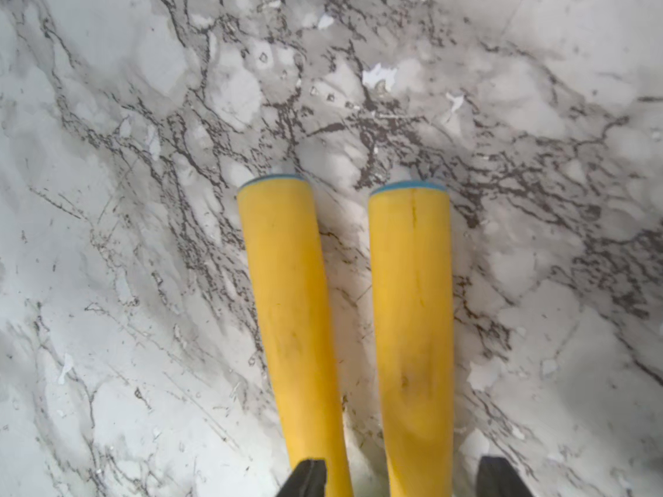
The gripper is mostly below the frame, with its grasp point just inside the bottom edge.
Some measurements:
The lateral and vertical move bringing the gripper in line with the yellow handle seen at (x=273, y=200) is 1.4 inches to the left and 2.0 inches up.
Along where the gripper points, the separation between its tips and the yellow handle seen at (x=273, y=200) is 2.1 inches.
